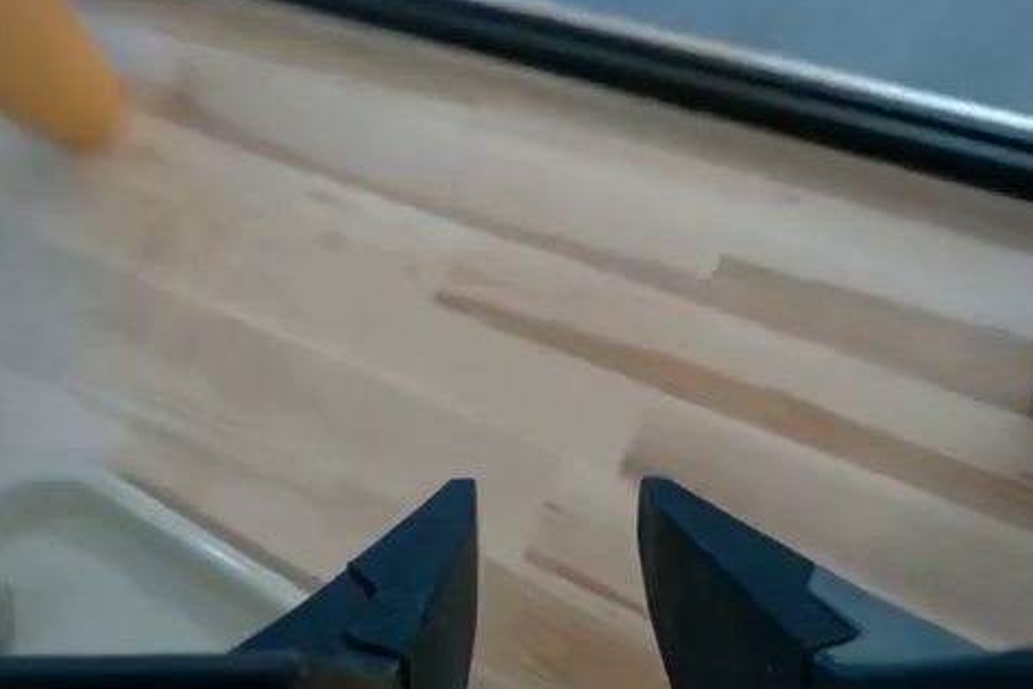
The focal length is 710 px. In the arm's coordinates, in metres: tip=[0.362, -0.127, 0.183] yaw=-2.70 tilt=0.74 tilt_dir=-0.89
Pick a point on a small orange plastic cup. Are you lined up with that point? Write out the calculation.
Small orange plastic cup: at (3, 42)
Going straight down, the gripper lands at: (628, 593)
Error right in the picture ≈ -0.278 m
Error up in the picture ≈ 0.249 m
Picture right, in the arm's axes = (cos(yaw), sin(yaw)) = (cos(-2.70), sin(-2.70)) = (-0.904, -0.427)
Picture up, in the arm's axes = (-sin(yaw), cos(yaw)) = (0.427, -0.904)
Move = error right × picture right + error up × picture up = -0.278 × (-0.904, -0.427) + 0.249 × (0.427, -0.904) = (0.358, -0.106) m
Goal = tip + move = (0.362, -0.127) + (0.358, -0.106) = (0.720, -0.233) m
Length of the move = √(0.358² + (-0.106)²) = 0.373 m
Lined up (within 0.02 m)? 0.373 ≥ 0.02, so no
